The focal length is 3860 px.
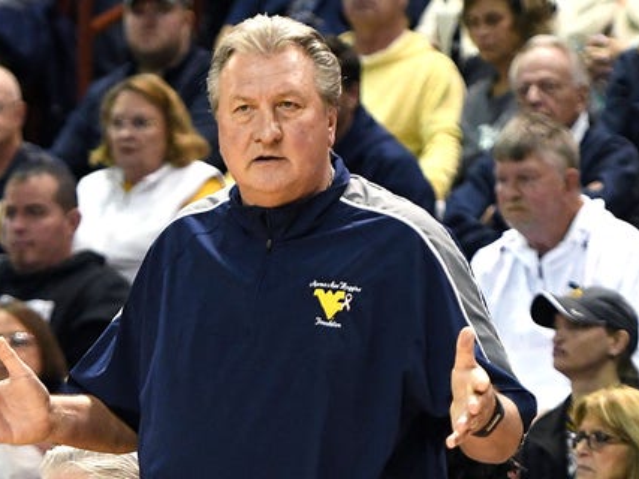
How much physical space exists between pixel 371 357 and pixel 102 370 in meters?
0.84

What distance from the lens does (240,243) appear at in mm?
7264

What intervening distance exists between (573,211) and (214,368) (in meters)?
5.97

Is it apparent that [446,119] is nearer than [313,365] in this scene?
No

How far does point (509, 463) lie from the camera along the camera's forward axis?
844cm

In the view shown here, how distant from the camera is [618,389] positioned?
34.8 feet

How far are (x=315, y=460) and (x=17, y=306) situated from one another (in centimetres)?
606

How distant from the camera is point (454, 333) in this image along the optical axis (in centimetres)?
689

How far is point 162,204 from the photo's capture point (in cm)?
1459

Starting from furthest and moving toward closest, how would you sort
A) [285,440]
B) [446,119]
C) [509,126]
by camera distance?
[446,119] → [509,126] → [285,440]

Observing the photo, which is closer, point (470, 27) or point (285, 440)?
point (285, 440)

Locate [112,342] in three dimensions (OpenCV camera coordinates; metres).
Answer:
(-0.41, 0.20, 7.61)

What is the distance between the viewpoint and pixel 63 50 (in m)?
19.8

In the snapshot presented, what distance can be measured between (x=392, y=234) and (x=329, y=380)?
0.33 m

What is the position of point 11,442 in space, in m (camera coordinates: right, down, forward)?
(-0.56, 0.37, 7.06)

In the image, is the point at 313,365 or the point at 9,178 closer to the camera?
the point at 313,365

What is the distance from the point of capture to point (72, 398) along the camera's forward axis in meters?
7.43

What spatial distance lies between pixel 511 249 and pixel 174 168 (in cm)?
229

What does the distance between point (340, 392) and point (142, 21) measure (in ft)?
32.0

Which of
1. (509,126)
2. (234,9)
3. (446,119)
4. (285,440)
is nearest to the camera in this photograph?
(285,440)

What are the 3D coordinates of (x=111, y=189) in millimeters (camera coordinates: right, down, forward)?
(-813, -196, 15100)

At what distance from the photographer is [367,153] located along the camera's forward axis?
13941mm

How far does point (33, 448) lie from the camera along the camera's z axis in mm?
11552
